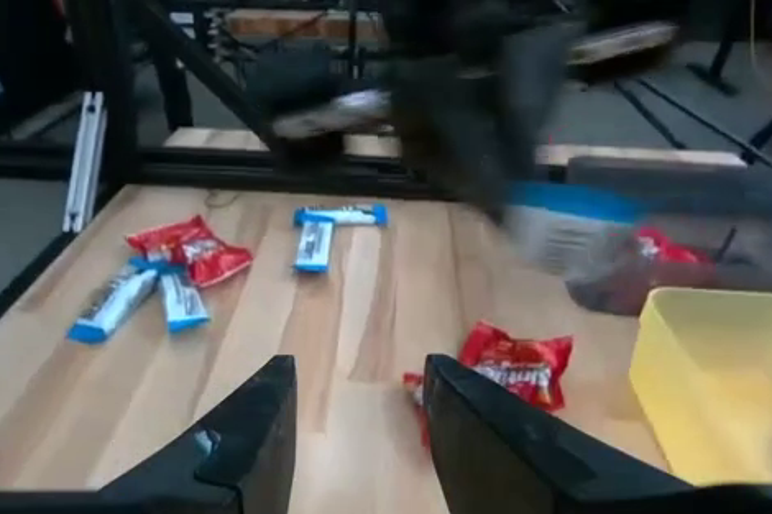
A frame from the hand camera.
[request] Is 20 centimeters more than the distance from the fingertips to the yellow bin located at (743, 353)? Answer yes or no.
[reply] No
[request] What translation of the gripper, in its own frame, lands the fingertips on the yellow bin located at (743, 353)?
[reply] Right 28.6 centimeters, down 11.6 centimeters and forward 23.9 centimeters
